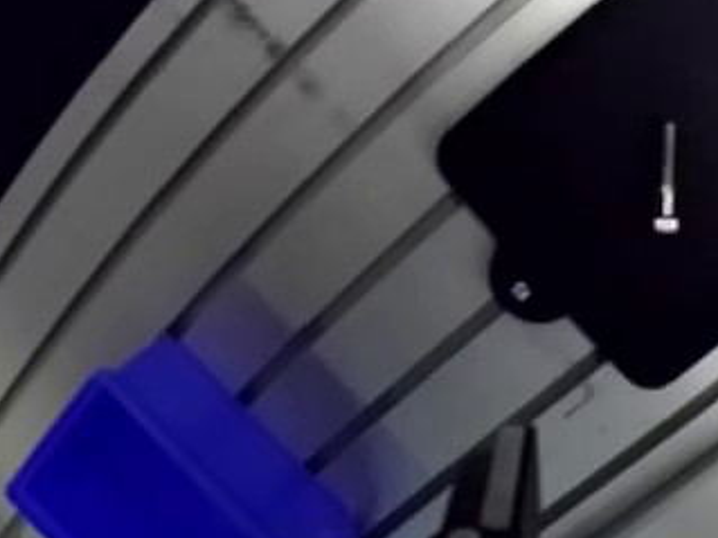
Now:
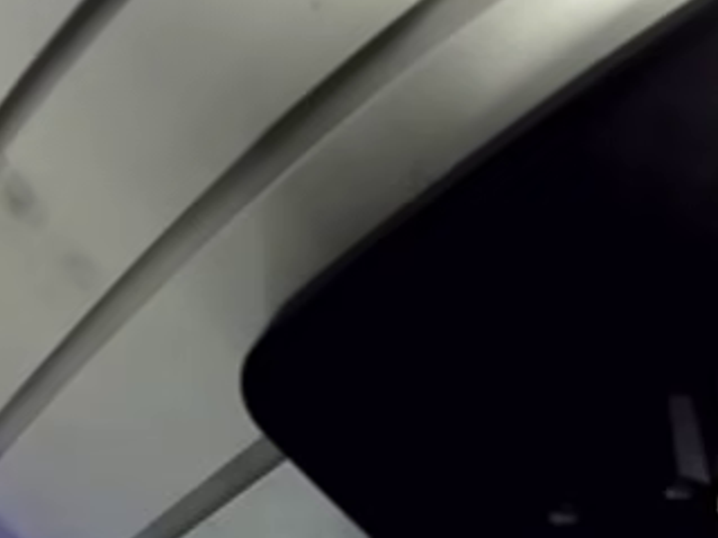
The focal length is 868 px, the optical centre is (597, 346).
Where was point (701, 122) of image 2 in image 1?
[641, 26]
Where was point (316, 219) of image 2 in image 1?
[470, 85]
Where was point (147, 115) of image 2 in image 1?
[386, 40]
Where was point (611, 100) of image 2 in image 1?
[601, 18]
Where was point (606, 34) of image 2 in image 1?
out of view
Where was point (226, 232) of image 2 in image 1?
[425, 94]
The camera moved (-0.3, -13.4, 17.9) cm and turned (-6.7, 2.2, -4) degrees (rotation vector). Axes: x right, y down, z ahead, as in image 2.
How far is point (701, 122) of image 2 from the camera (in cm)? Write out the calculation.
In image 1: (641, 26)
Lens distortion: too large to triangulate
Estimated depth: about 15.5 cm
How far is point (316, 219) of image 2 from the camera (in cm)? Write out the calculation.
In image 1: (470, 85)
Lens distortion: too large to triangulate
Estimated depth: about 16.7 cm
